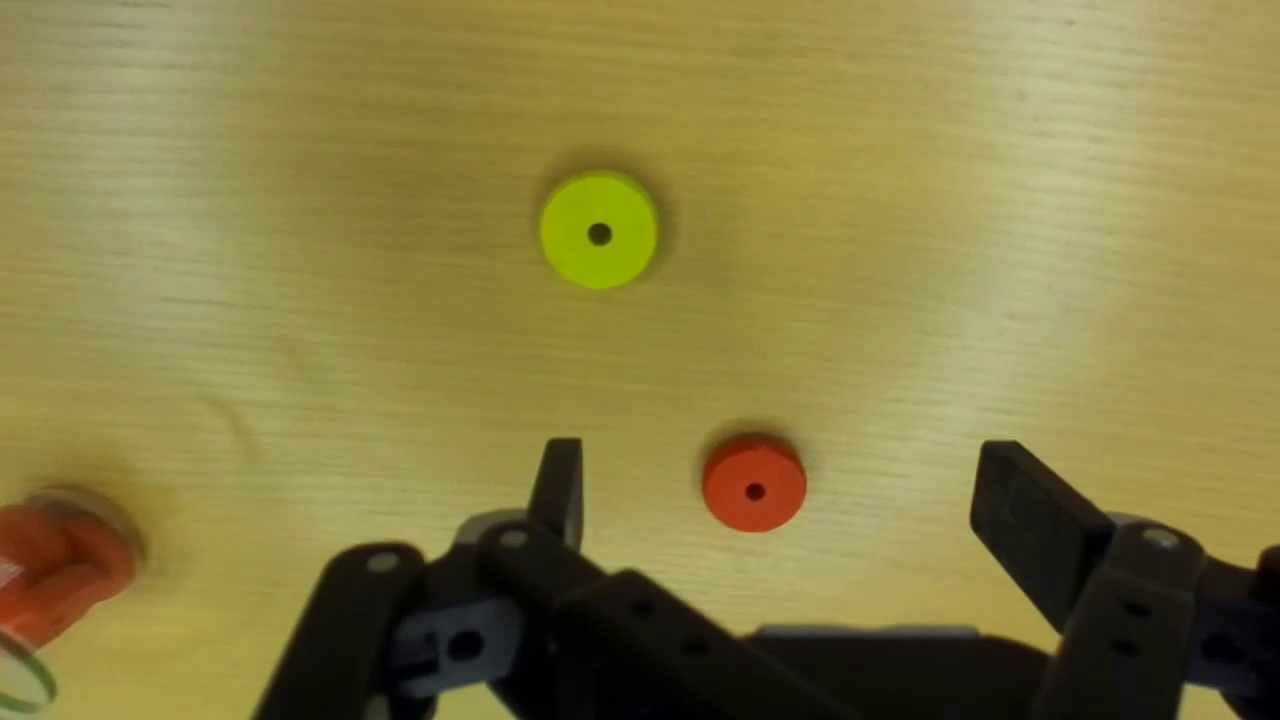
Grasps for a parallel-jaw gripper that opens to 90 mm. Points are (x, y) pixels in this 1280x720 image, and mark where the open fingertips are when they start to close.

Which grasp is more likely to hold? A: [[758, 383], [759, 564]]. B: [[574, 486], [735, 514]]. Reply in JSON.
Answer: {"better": "A", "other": "finger_hits_object"}

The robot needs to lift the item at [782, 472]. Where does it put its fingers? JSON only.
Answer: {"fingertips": [[675, 491], [832, 466]]}

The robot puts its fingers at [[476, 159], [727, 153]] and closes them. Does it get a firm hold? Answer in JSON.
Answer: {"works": false, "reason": "slips"}

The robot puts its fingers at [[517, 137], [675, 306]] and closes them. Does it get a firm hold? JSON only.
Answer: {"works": true}

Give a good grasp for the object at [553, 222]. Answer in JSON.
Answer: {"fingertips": [[511, 195], [686, 256]]}

